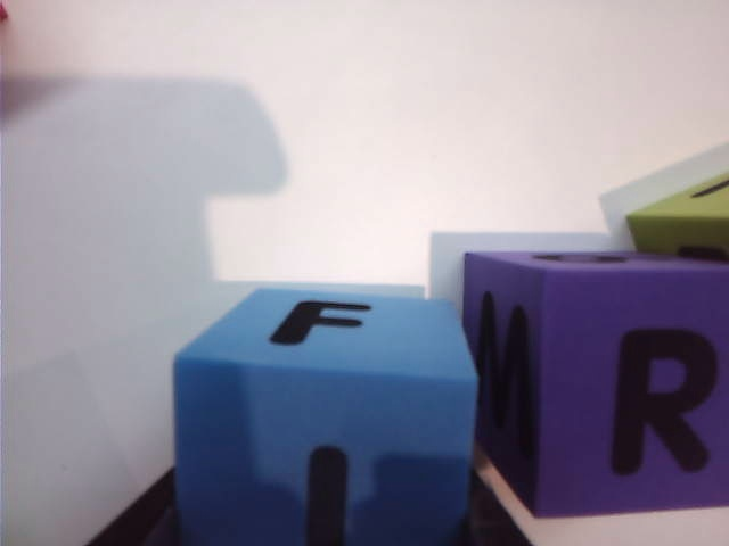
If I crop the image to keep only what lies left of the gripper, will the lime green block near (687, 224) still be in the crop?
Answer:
No
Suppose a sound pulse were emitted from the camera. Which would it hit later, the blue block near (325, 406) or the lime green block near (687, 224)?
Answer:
The lime green block
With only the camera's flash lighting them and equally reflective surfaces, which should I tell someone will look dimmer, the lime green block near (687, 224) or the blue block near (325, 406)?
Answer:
The lime green block
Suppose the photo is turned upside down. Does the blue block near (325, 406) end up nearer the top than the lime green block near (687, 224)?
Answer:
Yes
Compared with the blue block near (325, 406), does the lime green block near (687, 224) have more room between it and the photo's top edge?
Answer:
No
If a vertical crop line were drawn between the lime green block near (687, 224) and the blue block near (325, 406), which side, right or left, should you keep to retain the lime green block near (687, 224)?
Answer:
Right
